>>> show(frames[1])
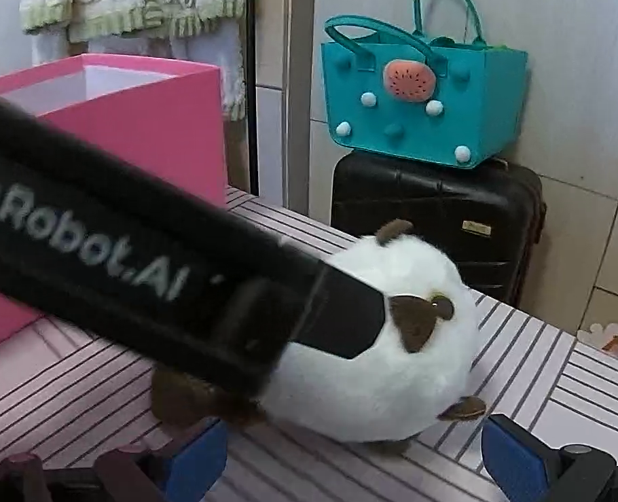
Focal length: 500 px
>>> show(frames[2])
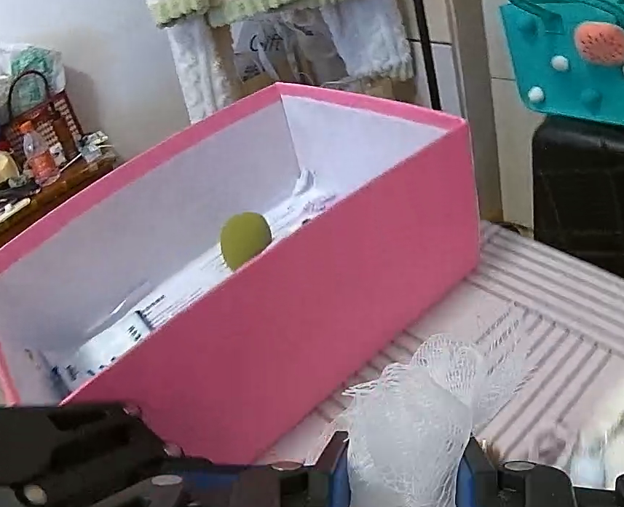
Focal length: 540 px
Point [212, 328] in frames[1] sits 3.0in from the camera.
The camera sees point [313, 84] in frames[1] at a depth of 44.4in.
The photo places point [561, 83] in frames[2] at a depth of 30.6in.
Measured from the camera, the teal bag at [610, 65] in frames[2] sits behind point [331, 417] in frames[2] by 15.5in.
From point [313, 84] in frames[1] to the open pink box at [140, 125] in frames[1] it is 35.9in.
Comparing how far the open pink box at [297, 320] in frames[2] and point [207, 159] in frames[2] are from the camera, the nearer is the open pink box at [297, 320] in frames[2].
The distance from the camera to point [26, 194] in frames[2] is 49.9in.
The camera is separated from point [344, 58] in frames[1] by 32.8in.
